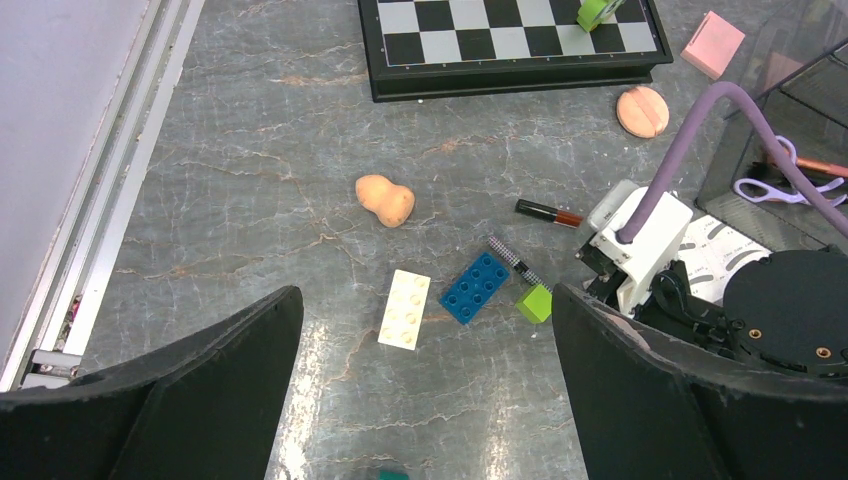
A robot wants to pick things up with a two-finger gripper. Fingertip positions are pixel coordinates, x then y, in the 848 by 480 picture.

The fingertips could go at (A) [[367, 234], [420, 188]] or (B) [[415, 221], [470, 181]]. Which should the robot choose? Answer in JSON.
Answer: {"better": "A", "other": "finger_hits_object"}

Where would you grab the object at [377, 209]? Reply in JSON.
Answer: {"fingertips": [[361, 222], [403, 181]]}

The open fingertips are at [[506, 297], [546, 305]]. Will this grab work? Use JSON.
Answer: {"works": true}

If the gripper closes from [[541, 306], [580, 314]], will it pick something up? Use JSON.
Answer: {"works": false, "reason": "finger_hits_object"}

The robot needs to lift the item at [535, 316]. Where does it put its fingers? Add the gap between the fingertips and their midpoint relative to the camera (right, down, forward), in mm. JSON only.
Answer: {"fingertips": [[523, 276], [541, 332]], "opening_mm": 53, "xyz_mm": [93, 58, 396]}

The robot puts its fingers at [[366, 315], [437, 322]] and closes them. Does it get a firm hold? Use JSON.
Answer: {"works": true}

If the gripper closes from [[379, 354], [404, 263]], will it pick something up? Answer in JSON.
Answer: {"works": true}

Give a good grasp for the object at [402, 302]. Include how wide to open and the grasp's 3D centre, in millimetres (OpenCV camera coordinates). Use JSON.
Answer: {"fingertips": [[374, 303], [432, 317]], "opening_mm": 53, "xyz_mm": [-24, 61, 380]}

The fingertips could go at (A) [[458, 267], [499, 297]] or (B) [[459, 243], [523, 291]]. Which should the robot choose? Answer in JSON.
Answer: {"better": "A", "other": "blocked"}

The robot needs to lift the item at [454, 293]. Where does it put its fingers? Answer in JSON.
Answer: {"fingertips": [[452, 267], [495, 309]]}

